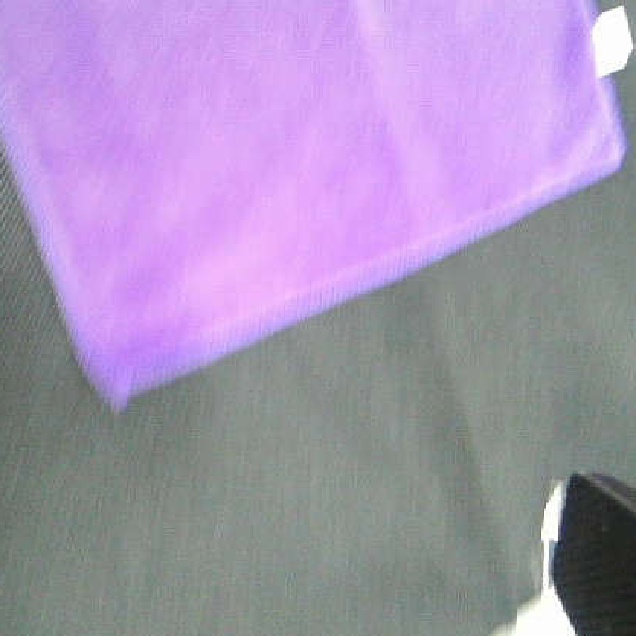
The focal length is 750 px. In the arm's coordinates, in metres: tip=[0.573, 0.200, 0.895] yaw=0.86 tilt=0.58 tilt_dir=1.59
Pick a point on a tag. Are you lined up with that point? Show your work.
Tag: pixel (612, 29)
Spot straight below the gripper: (68, 434)
Offset right in the picture ≈ 0.288 m
Offset up in the picture ≈ 0.196 m
Picture right, in the arm's axes = (cos(yaw), sin(yaw)) = (cos(0.86), sin(0.86)) = (0.652, 0.758)
Picture up, in the arm's axes = (-sin(yaw), cos(yaw)) = (-0.758, 0.652)
Move = offset right · picture right + offset up · picture up = 0.288 · (0.652, 0.758) + 0.196 · (-0.758, 0.652) = (0.039, 0.346) m
Target = tip + move = (0.573, 0.200) + (0.039, 0.346) = (0.612, 0.546) m
Length of the move = √(0.039² + 0.346²) = 0.348 m
Lined up (within 0.02 m)? 0.348 ≥ 0.02, so no
